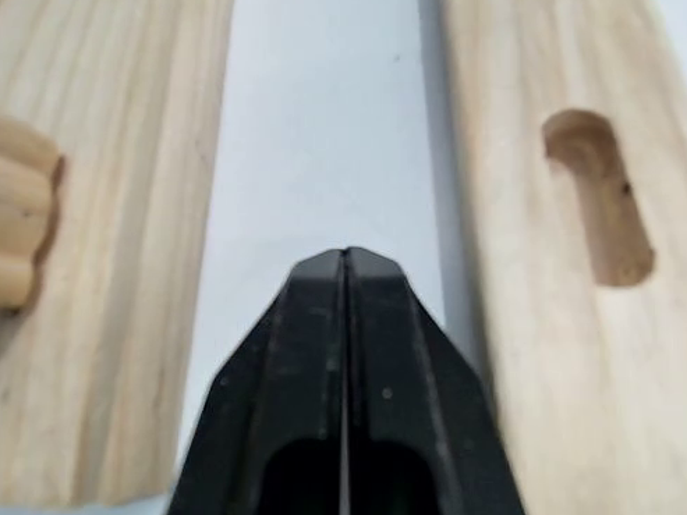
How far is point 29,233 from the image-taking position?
86mm

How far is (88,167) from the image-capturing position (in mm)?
95

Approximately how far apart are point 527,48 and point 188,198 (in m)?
0.092

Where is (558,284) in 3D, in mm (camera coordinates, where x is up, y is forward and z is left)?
(-5, 82, -41)

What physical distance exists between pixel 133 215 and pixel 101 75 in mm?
43

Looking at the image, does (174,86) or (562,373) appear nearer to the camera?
(562,373)

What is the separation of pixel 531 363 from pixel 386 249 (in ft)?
0.129

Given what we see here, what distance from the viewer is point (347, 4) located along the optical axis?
132mm

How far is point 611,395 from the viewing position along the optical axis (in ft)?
0.245

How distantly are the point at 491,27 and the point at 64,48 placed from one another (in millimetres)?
114

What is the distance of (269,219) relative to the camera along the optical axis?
4.40 inches

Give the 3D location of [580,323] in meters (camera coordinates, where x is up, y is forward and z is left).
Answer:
(-0.012, 0.079, -0.043)

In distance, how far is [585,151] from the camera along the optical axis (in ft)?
0.306

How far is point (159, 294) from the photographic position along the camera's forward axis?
97 mm

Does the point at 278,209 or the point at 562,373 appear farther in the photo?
the point at 278,209

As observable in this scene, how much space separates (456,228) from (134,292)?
0.073m

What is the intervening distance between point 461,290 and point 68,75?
114 millimetres

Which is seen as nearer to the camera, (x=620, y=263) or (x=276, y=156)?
(x=620, y=263)

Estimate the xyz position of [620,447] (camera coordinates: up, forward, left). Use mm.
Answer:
(-31, 72, -46)

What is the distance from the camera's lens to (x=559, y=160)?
9.3 cm

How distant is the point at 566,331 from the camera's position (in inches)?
3.10
